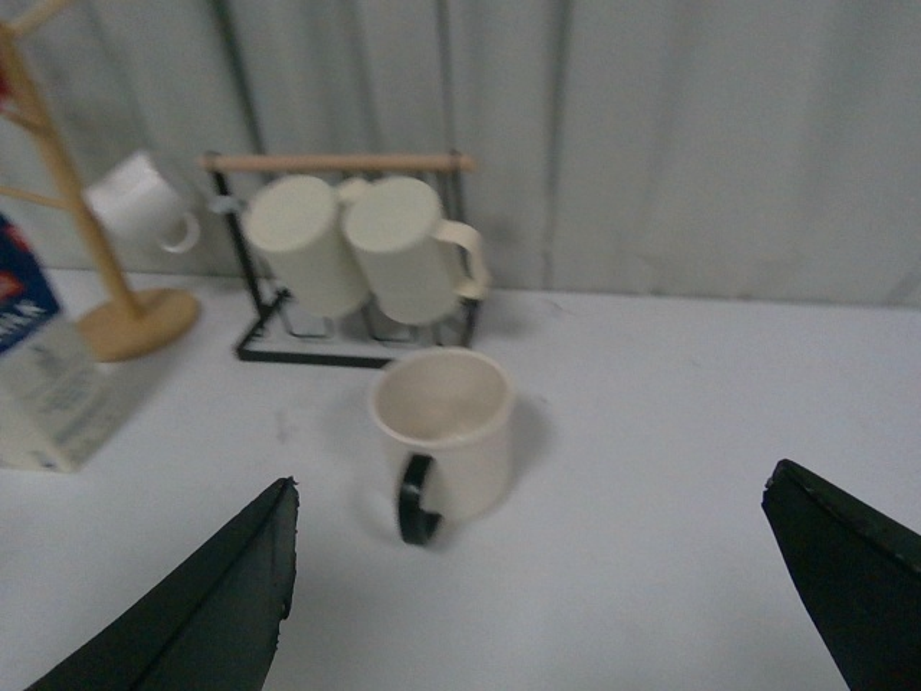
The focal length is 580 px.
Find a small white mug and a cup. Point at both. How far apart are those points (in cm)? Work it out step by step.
Small white mug: at (141, 200), depth ≈ 52.7 cm
Cup: at (442, 402), depth ≈ 44.2 cm
Difference across the image ≈ 33.4 cm
Depth difference = 52.7 − 44.2 = 8.5 cm
Straight-line distance = √(difference across the image² + depth difference²) = √(33.4² + 8.5²) = 34.5 cm
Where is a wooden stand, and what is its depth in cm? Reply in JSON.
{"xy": [130, 327], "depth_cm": 60.0}
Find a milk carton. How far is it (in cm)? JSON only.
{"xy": [59, 416], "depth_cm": 44.0}
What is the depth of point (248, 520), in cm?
8.5
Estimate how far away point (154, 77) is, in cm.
52.3
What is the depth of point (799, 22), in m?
0.420
